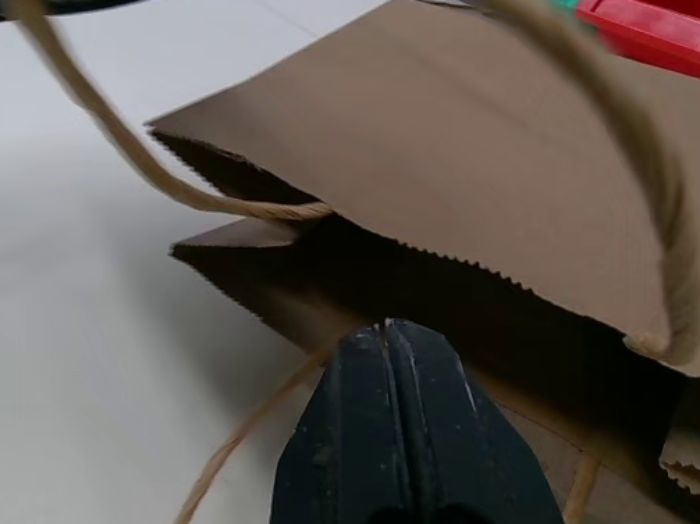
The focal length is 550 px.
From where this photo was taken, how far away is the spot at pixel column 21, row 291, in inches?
8.9
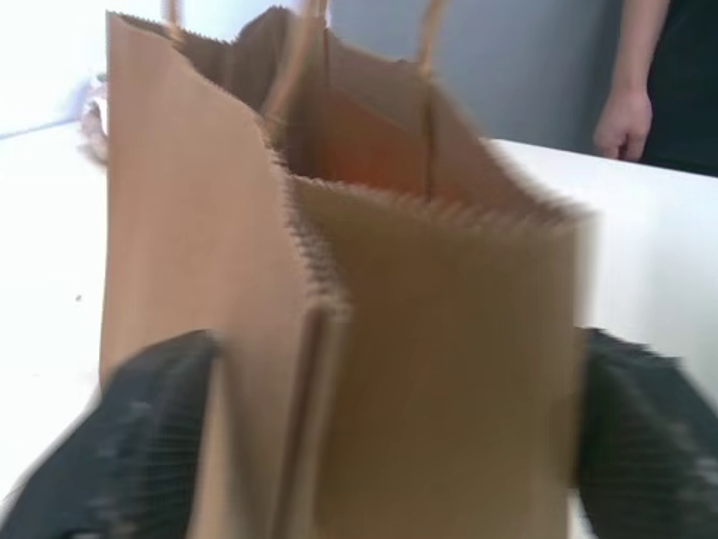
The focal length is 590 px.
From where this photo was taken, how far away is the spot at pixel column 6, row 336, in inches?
12.0
